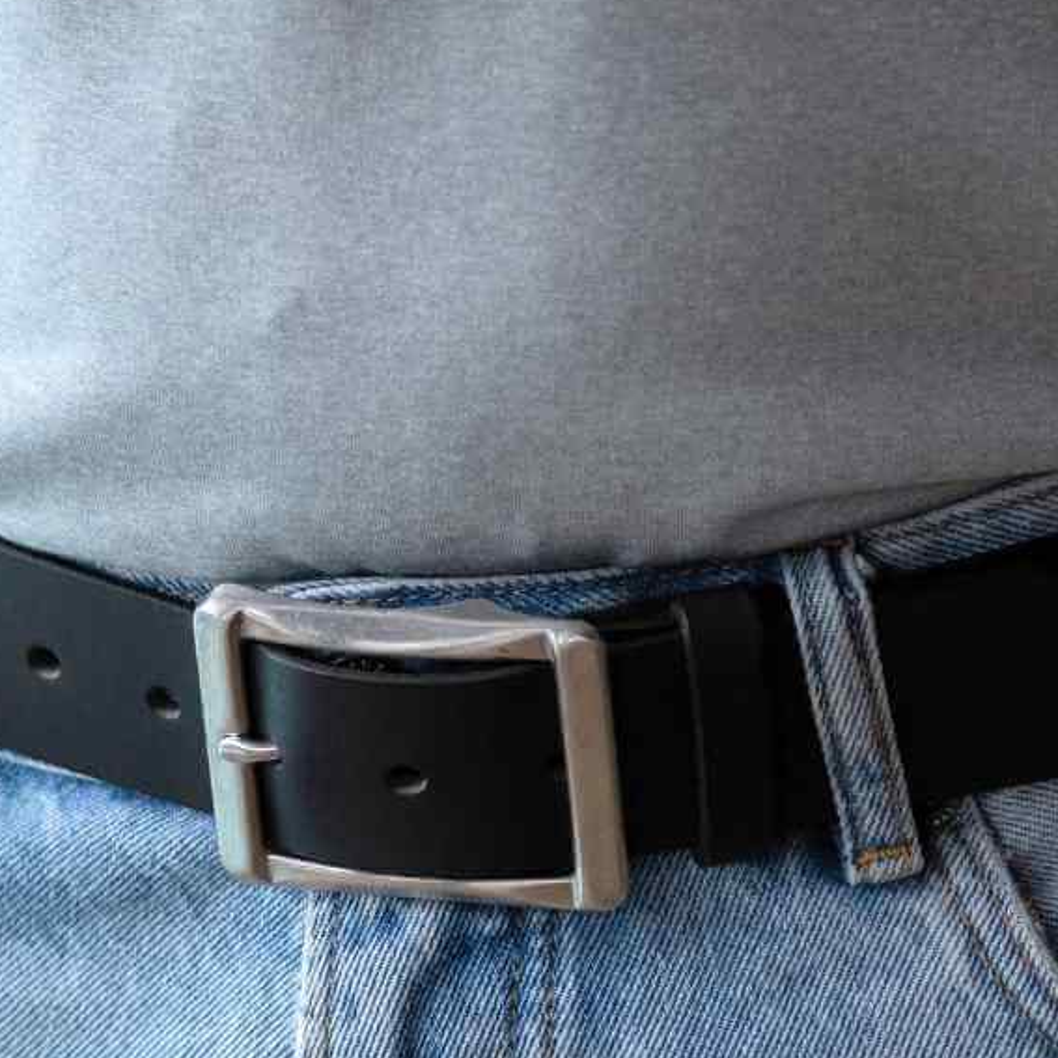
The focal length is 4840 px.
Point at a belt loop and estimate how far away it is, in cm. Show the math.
Location: (851, 711)
Endpoints: (818, 545), (887, 881)
Size in the image = sqrt((887 - 818)^2 + (881 - 545)^2) = 343 px
Real size ≈ 6.0 cm
Depth = focal length * real size / size in the image = 4840 * 6.0 / 343 = 84.7 cm
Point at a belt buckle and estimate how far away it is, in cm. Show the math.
Location: (437, 646)
Endpoints: (202, 680), (616, 786)
Size in the image = sqrt((616 - 202)^2 + (786 - 680)^2) = 427 px
Real size ≈ 7.5 cm
Depth = focal length * real size / size in the image = 4840 * 7.5 / 427 = 85.0 cm
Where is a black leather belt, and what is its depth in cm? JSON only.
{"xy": [663, 668], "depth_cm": 84.7}
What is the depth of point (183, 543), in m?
0.869
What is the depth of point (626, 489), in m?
0.841
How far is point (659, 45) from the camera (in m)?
0.818
